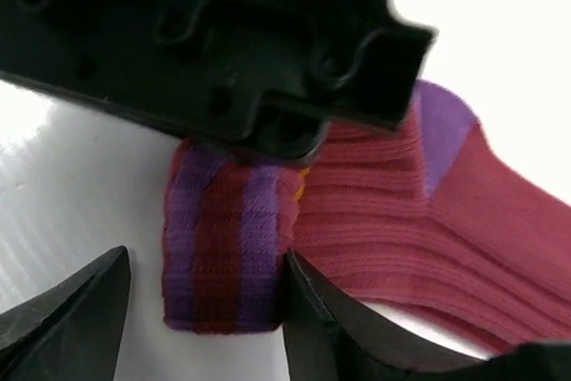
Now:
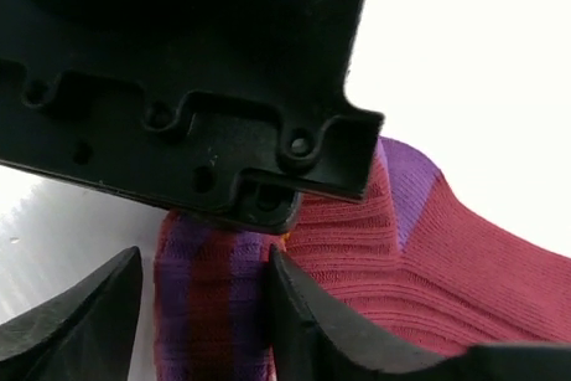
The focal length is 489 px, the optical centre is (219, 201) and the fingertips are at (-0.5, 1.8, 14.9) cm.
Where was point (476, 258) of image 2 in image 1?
[506, 215]
